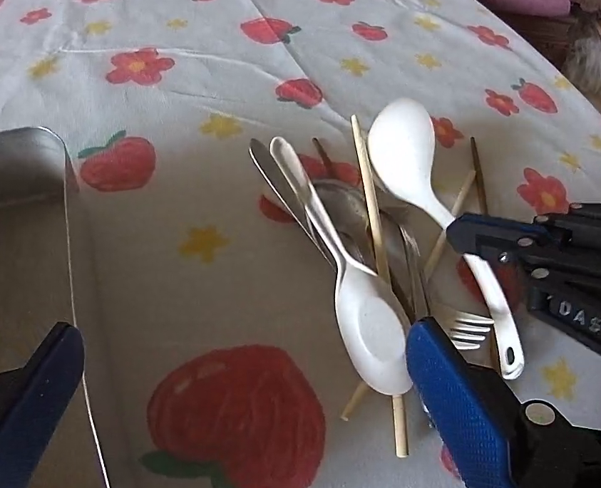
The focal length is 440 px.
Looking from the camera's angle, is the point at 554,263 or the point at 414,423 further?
the point at 414,423

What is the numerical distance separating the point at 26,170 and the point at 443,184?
0.846 ft

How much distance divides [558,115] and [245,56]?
305 mm

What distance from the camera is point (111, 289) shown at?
0.207 metres

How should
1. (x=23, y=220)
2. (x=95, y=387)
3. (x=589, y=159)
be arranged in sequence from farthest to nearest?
1. (x=589, y=159)
2. (x=23, y=220)
3. (x=95, y=387)

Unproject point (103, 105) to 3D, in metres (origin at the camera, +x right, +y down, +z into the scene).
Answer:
(-0.139, -0.098, 0.279)

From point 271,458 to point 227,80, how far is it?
0.855 ft

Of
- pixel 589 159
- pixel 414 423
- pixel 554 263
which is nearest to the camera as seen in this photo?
pixel 554 263

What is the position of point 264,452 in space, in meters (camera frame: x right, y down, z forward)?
(-0.013, 0.092, 0.177)

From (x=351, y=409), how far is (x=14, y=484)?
0.154 m

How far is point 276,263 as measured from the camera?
0.231 meters

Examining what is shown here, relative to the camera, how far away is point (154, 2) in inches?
14.65

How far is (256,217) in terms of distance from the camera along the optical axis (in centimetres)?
24.5

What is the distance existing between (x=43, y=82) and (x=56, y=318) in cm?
20.7

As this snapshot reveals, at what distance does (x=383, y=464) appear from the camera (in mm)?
181

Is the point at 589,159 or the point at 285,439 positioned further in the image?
the point at 589,159

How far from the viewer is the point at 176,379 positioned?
0.189 meters

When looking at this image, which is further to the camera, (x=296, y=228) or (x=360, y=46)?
(x=360, y=46)

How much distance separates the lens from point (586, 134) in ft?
1.172

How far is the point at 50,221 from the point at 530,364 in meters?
0.283

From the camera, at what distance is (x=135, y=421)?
174 millimetres

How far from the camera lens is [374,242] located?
0.227m

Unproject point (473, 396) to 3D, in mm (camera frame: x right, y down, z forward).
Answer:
(38, 33, 87)
